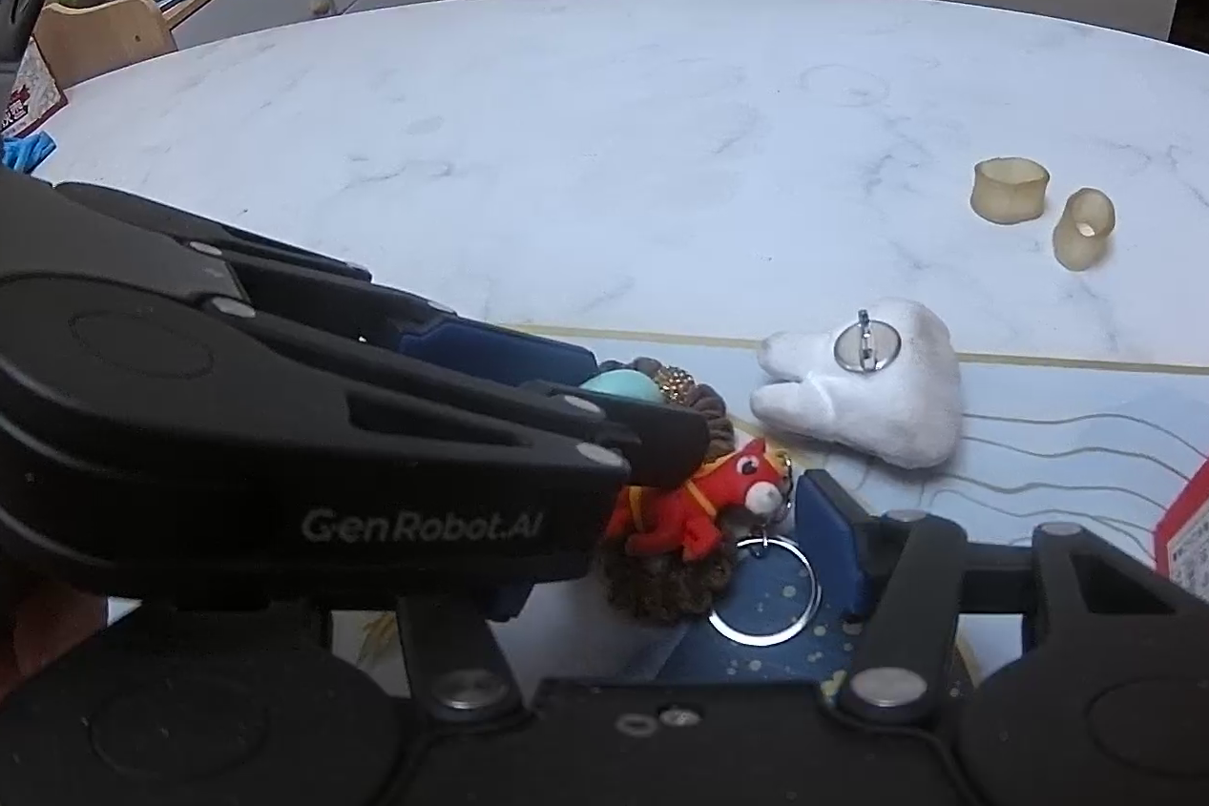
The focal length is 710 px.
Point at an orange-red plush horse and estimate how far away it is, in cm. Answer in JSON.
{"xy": [651, 522], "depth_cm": 16.1}
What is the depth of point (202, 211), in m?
0.319
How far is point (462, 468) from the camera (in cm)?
7.6
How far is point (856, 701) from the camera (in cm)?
5.5
